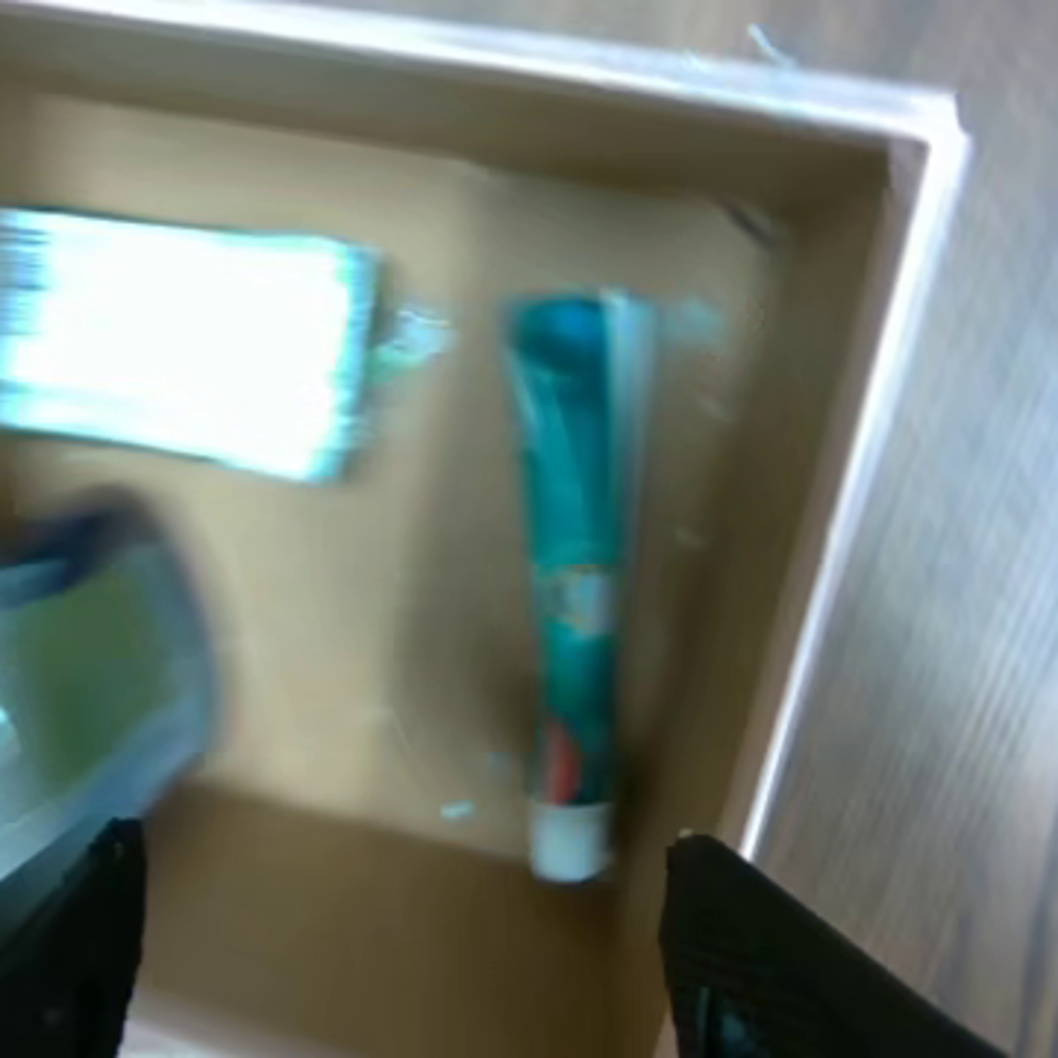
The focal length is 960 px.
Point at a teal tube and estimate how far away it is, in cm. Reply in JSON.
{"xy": [574, 559], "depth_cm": 23.2}
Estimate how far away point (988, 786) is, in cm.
24.1
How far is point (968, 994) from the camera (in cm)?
25.4
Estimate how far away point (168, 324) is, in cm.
22.2
